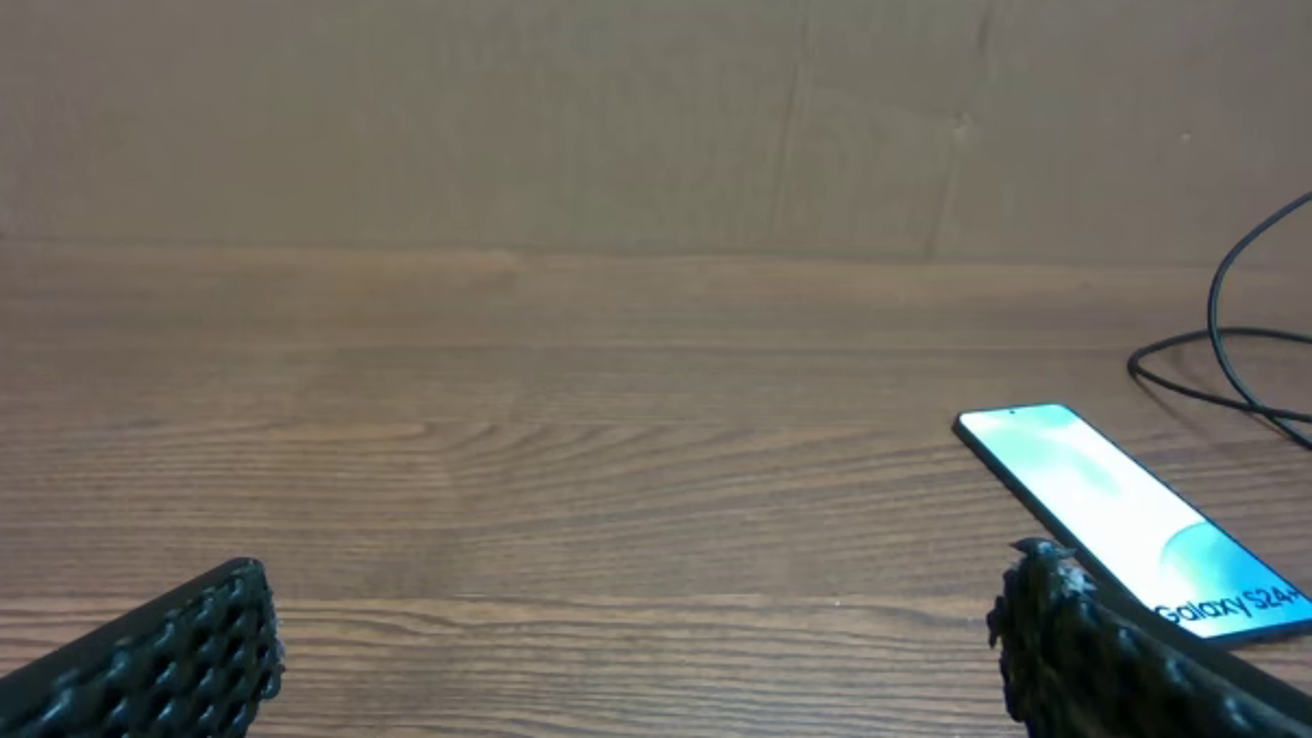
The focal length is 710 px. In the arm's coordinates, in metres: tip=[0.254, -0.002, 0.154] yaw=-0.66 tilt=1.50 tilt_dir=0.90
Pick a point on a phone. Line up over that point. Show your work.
Phone: pixel (1128, 510)
Going straight down, the gripper lands: below the picture
Gap right in the picture ≈ 0.259 m
Gap up in the picture ≈ 0.191 m
Picture right, in the arm's axes = (cos(yaw), sin(yaw)) = (cos(-0.66), sin(-0.66)) = (0.790, -0.613)
Picture up, in the arm's axes = (-sin(yaw), cos(yaw)) = (0.613, 0.790)
Move = gap right × picture right + gap up × picture up = 0.259 × (0.790, -0.613) + 0.191 × (0.613, 0.790) = (0.322, -0.008) m
New position = tip + move = (0.254, -0.002) + (0.322, -0.008) = (0.576, -0.010) m
Length of the move = √(0.322² + (-0.008)²) = 0.322 m
Already lined up (within 0.02 m)? 0.322 ≥ 0.02, so no
